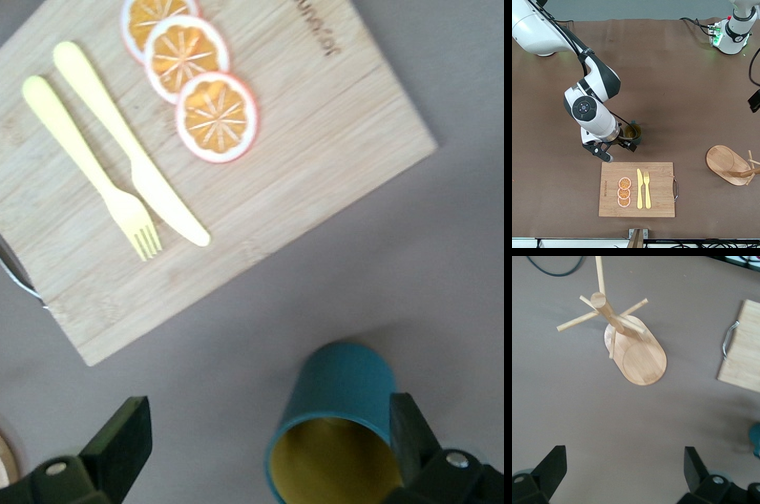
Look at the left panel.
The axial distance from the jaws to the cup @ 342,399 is 6.9 cm.
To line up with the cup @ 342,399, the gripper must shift right.
